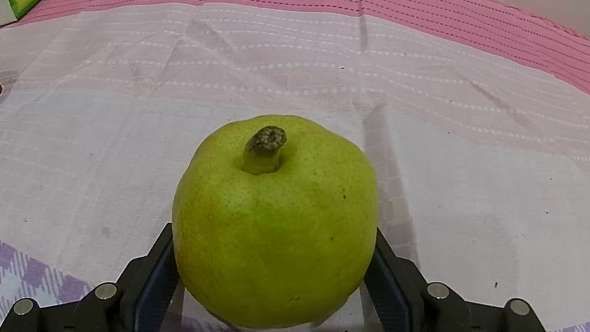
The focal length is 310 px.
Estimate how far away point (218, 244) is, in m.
0.072
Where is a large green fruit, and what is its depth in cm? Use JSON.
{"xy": [274, 225], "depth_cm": 7.0}
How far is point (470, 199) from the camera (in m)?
0.128
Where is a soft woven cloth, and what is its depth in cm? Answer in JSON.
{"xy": [523, 173], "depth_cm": 13.6}
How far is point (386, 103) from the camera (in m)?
0.158
